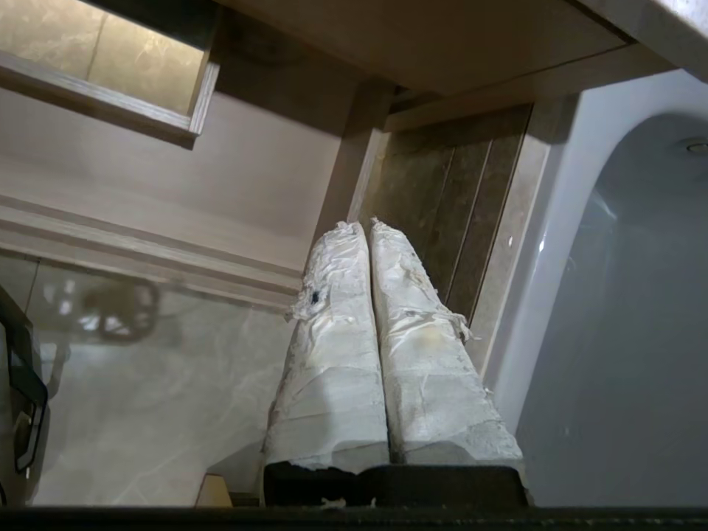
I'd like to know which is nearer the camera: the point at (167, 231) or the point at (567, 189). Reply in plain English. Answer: The point at (567, 189), by the look of it.
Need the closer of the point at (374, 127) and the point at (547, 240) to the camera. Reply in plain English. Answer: It's the point at (547, 240).
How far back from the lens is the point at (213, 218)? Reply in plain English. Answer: It's 751 mm away.
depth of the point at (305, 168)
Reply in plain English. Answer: That's 814 mm.
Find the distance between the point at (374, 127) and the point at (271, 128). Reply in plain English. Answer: I'd say 170 mm.
